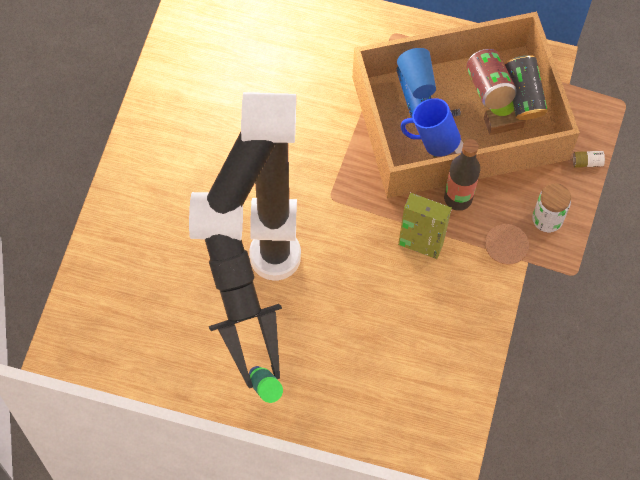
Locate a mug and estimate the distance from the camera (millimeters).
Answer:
(434, 127), 2852 millimeters

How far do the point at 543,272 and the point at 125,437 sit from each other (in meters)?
1.442

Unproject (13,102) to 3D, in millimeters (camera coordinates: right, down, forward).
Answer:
(-862, -387, 3962)

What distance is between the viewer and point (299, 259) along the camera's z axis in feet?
9.360

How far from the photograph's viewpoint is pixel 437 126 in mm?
2851

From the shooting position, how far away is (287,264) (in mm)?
2842

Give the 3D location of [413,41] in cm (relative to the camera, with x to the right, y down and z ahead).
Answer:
(19.7, -41.8, 296.5)

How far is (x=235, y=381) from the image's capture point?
2776 millimetres

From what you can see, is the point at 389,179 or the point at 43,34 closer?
the point at 389,179

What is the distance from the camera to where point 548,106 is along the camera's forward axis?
3.019m

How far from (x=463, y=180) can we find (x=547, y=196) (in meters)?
0.174

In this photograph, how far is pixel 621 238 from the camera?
3817 mm

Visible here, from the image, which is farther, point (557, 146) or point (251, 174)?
point (557, 146)

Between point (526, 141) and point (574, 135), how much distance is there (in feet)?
0.335

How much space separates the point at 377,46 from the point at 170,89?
1.507 feet

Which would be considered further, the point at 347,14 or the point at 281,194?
the point at 347,14

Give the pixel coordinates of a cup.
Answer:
(418, 72)

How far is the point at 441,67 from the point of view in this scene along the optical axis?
307.1 centimetres

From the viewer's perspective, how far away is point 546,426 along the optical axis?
11.808ft
